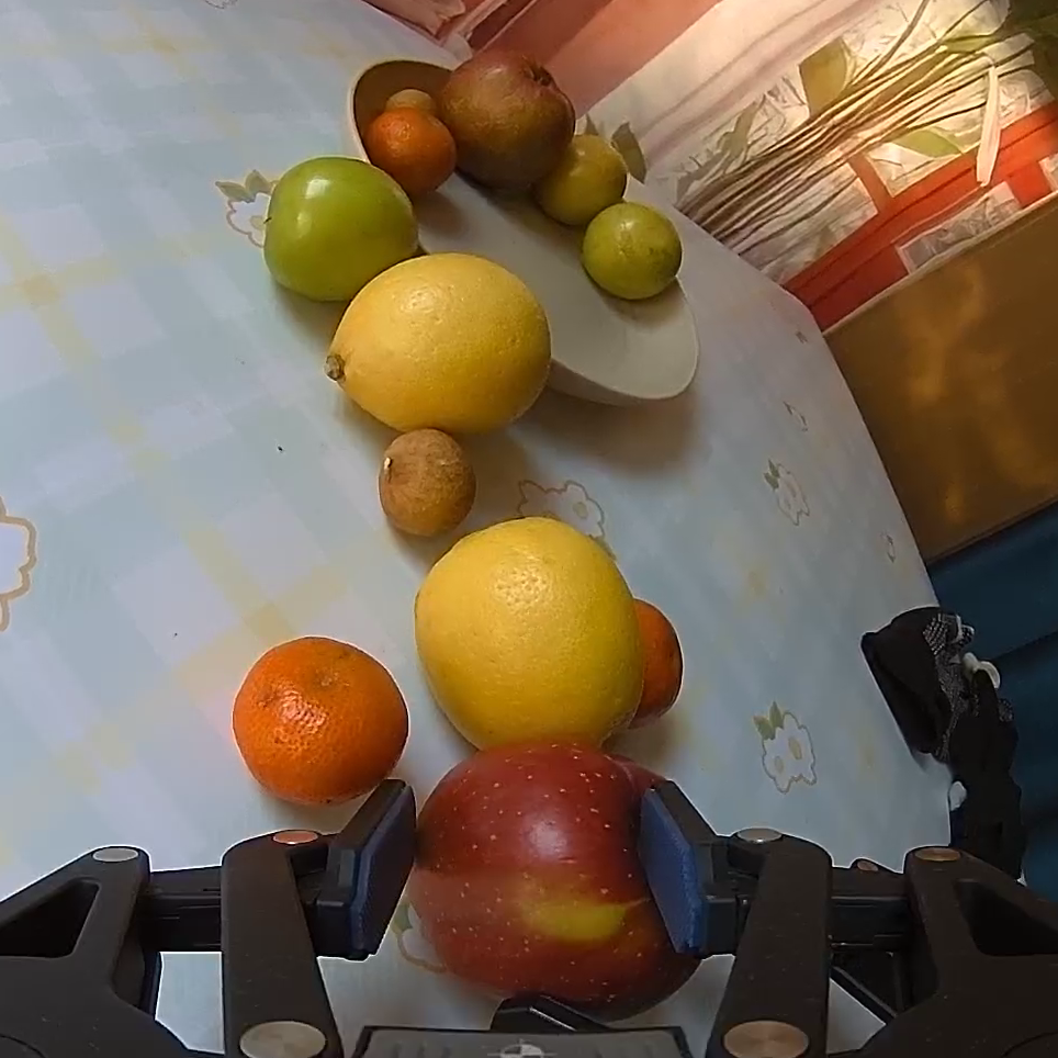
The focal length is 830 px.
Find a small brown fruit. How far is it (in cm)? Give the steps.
Pixel: (428, 482)
Endpoints: (427, 428), (427, 538)
Size in pixels = 538 - 428 = 110 px
Actual size: about 3.0 cm
Distance = focal length * actual size / size in pixels = 830 * 3.0 / 110 = 22.6 cm
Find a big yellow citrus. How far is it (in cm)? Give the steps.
Pixel: (530, 633)
Endpoints: (433, 694), (629, 589)
Size in pixels = sqrt((629 - 433)^2 + (694 - 589)^2) = 222 px
Actual size: about 5.3 cm
Distance = focal length * actual size / size in pixels = 830 * 5.3 / 222 = 19.8 cm
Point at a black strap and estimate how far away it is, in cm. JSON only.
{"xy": [942, 688], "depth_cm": 43.2}
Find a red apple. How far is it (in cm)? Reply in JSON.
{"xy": [541, 886], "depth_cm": 14.0}
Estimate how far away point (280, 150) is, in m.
0.26
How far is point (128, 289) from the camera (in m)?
0.19
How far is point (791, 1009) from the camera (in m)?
0.06
